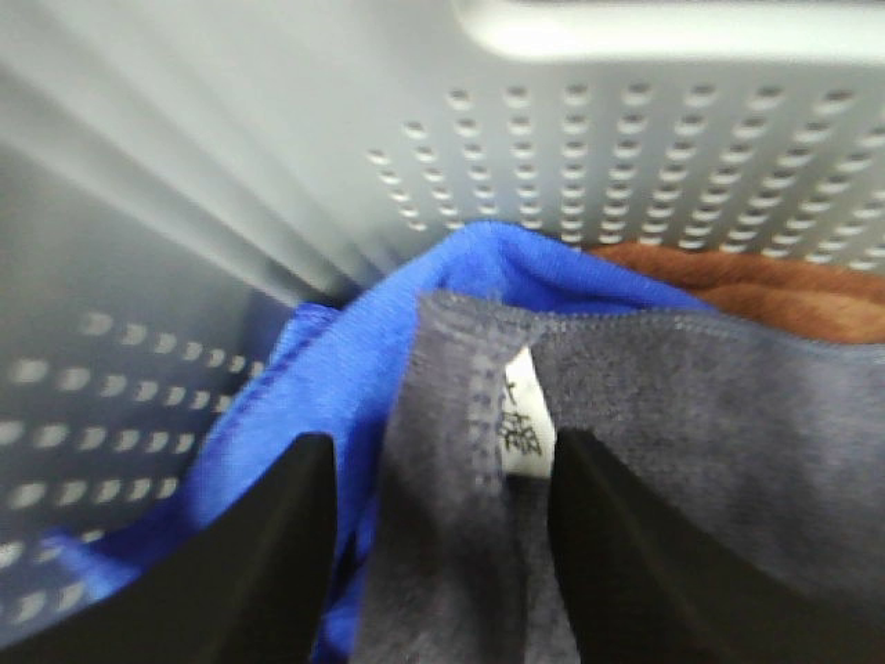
Horizontally, relative to the brown cloth at (824, 303), is the white label left or right in the picture?
Left
For reaching the brown cloth at (824, 303), does the white label go up or down in the picture?
Up
The blue cloth at (329, 379) is where the brown cloth at (824, 303) has to end up. Which way does it move, left or right?
Left
